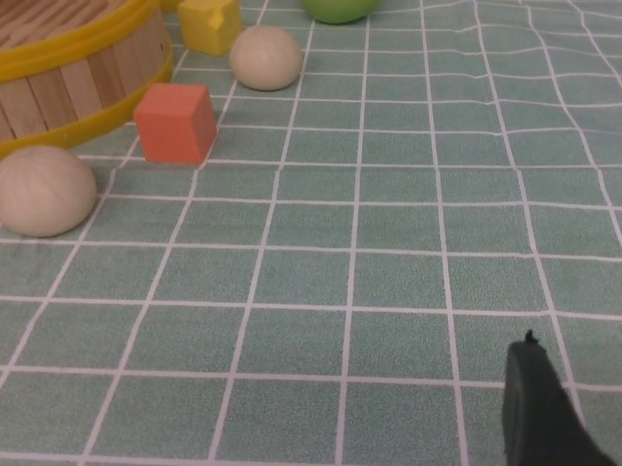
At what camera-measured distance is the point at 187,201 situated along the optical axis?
0.359 m

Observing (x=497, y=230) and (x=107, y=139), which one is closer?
(x=497, y=230)

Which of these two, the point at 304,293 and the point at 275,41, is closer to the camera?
the point at 304,293

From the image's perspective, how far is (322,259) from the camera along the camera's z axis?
1.039ft

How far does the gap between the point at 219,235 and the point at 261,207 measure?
33mm

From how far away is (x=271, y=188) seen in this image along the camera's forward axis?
1.201 feet

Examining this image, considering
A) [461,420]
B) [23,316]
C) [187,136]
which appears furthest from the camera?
[187,136]

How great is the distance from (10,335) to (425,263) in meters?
0.207

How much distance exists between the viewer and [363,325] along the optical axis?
0.922ft

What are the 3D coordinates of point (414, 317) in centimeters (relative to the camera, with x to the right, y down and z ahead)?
(5.0, 4.1, 28.3)

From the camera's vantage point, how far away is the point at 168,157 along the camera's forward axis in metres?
0.387

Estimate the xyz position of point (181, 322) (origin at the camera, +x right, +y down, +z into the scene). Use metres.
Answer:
(-0.063, 0.044, 0.289)

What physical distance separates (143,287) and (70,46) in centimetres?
16.6

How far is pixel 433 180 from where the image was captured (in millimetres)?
364

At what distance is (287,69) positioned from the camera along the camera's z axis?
450mm

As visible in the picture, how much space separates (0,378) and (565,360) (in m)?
0.252

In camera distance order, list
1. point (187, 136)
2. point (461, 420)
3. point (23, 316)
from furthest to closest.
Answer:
point (187, 136) > point (23, 316) > point (461, 420)

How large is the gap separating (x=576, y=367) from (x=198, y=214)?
220 millimetres

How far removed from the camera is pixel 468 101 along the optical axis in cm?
43.4

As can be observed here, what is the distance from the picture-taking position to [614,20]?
1.735 feet

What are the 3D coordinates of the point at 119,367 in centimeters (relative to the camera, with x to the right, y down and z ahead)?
(-8.6, 6.1, 27.2)

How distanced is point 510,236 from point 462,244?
0.029 metres
